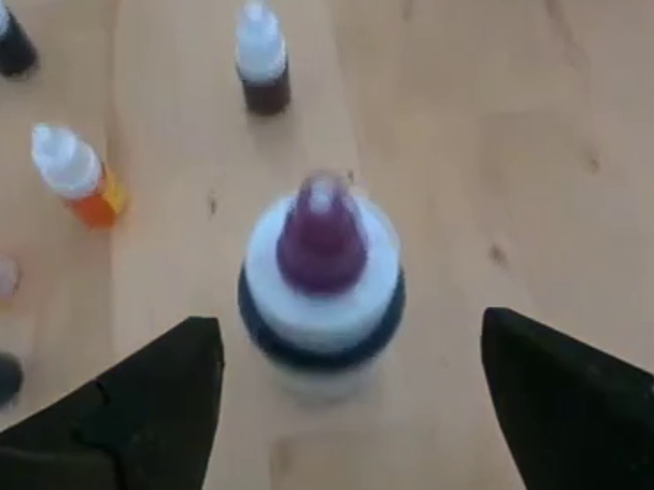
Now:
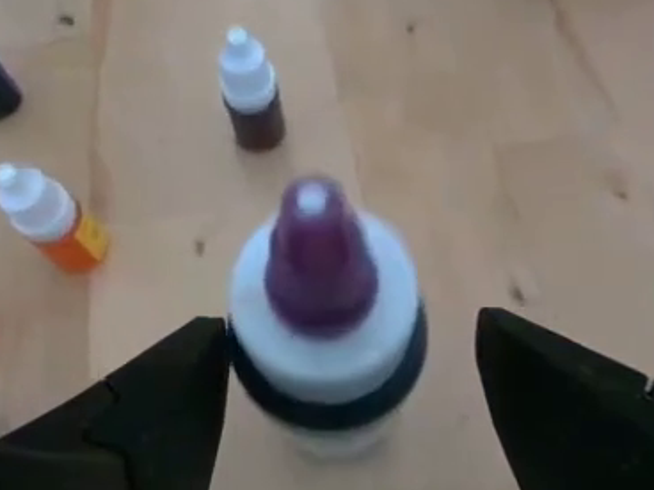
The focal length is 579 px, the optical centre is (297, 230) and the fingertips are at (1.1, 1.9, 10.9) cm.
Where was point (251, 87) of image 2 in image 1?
[263, 59]
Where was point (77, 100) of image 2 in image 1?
[92, 61]
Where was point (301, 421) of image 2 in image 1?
[300, 364]
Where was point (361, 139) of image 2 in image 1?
[360, 108]
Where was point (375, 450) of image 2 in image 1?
[366, 385]
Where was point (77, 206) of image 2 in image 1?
[102, 165]
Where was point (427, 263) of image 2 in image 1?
[416, 226]
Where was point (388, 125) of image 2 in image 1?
[384, 93]
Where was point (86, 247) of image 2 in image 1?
[109, 203]
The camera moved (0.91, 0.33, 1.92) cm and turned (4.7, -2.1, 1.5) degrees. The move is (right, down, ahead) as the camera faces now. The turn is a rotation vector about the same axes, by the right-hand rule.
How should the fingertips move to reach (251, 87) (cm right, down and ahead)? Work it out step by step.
In image 1: (263, 59)
Lens distortion: small
Without the rotation = (263, 59) rotated by (-4.7, 2.1, -1.5) degrees = (281, 110)
Disparity in x = 281 − 251 = 30 px
Pixels from centre = 281 − 297 = -16 px
Depth = (focal length × move right − pixels from centre × move ahead) / disparity = (579 × 0.91 − (-16) × 1.92) / 30 = (526.89 − (-30.72)) / 30 = 557.61 / 30 = 18.6 cm
Right of the camera = (x − centre x) × depth / focal length = (251 − 297) × 18.6 / 579 = -1.5 cm
Down from the camera = (y − centre y) × depth / focal length = (87 − 230) × 18.6 / 579 = -4.6 cm
Offset = (right, down, depth) − fingertips = (-1.5, -4.6, 18.6) − (1.1, 1.9, 10.9) = (-2.6, -6.5, 7.7) cm
Would the fingertips close on that exact spot? no
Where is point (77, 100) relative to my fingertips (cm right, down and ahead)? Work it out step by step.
In image 1: (92, 61)
Lens distortion: small
Without the rotation = (92, 61) rotated by (-4.7, 2.1, -1.5) degrees = (116, 118)
Disparity in x = 116 − 77 = 39 px
Pixels from centre = 116 − 297 = -181 px
Depth = (focal length × move right − pixels from centre × move ahead) / disparity = (579 × 0.91 − (-181) × 1.92) / 39 = (526.89 − (-347.52)) / 39 = 874.41 / 39 = 22.4 cm
Right of the camera = (x − centre x) × depth / focal length = (77 − 297) × 22.4 / 579 = -8.5 cm
Down from the camera = (y − centre y) × depth / focal length = (100 − 230) × 22.4 / 579 = -5.0 cm
Offset = (right, down, depth) − fingertips = (-8.5, -5.0, 22.4) − (1.1, 1.9, 10.9) = (-9.6, -6.9, 11.5) cm
Would the fingertips close on that exact spot? no
